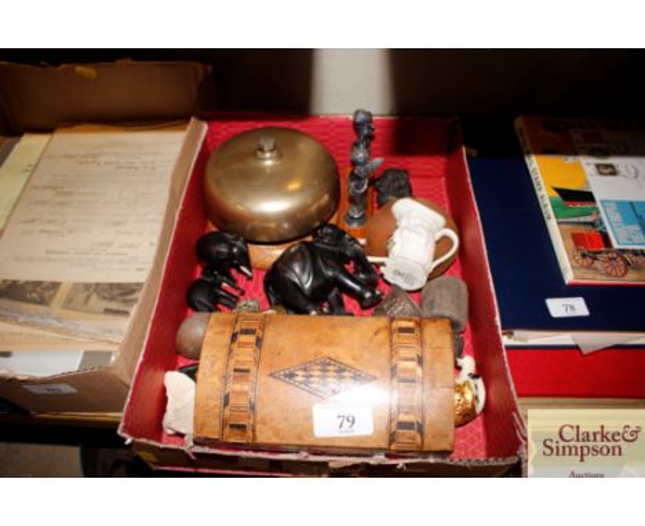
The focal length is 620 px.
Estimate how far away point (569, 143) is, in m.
0.730
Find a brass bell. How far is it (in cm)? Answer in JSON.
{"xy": [270, 185], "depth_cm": 63.8}
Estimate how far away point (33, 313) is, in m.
0.618
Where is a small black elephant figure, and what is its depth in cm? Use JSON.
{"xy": [323, 274], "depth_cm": 62.5}
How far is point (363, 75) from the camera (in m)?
0.732
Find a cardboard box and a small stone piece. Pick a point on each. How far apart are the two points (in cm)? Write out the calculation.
Cardboard box: at (480, 336), depth ≈ 62.6 cm
Small stone piece: at (178, 404), depth ≈ 58.0 cm
Difference across the image ≈ 29.8 cm
Depth difference = 62.6 − 58.0 = 4.6 cm
Total distance = √(difference across the image² + depth difference²) = √(29.8² + 4.6²) = 30.2 cm
